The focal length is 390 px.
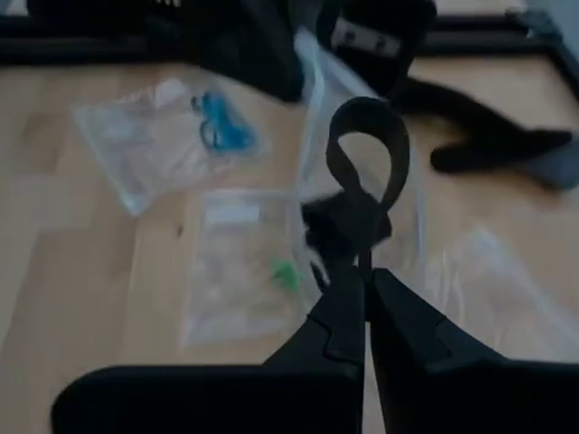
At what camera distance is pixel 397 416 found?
0.071 m

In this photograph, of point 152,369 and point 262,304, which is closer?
point 152,369

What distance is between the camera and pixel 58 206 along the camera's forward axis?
0.377 metres

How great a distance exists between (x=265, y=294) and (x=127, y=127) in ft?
0.790

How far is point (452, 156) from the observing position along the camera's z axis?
392 millimetres

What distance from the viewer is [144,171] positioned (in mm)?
395

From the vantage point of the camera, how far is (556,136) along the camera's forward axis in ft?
1.201

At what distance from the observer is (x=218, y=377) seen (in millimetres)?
36

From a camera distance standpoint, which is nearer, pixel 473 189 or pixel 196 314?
pixel 196 314

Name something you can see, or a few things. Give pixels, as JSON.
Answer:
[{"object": "black rubber band", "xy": [363, 169]}]

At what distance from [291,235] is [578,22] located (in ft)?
7.755

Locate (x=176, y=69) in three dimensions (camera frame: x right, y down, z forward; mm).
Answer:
(-134, -177, 482)

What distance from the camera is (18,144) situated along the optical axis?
418 millimetres

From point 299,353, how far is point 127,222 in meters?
0.340

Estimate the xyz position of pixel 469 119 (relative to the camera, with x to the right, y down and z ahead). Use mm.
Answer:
(193, -104, 403)

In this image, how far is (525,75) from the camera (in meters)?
0.488

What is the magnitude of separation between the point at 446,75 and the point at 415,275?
29.2cm
